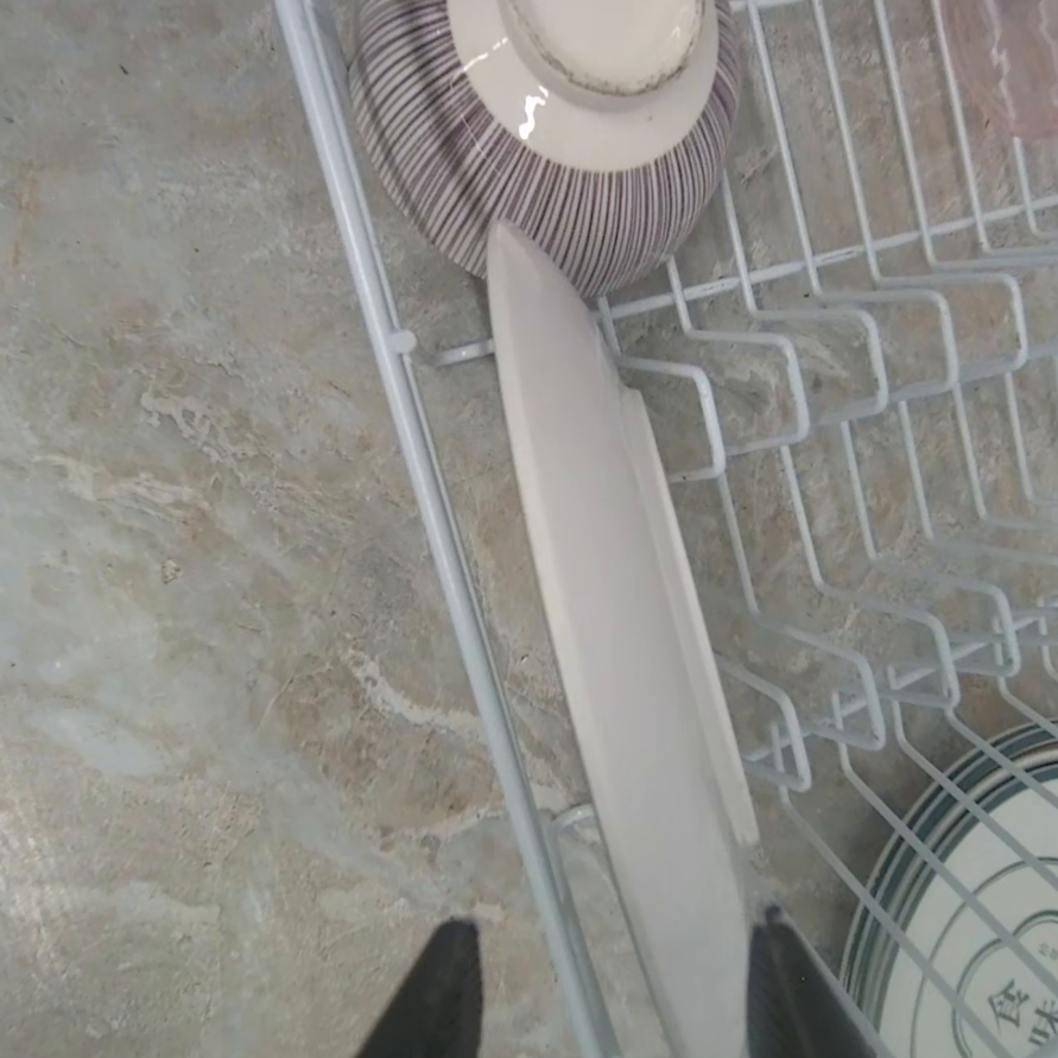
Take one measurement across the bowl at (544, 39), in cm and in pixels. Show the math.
Physical size ≈ 9.8 cm
Edges: (354, 27), (736, 100)
Size in pixels = √((736 - 354)² + (100 - 27)²) = 389 px
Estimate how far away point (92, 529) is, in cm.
22.7
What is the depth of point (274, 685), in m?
0.245
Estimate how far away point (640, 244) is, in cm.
21.3
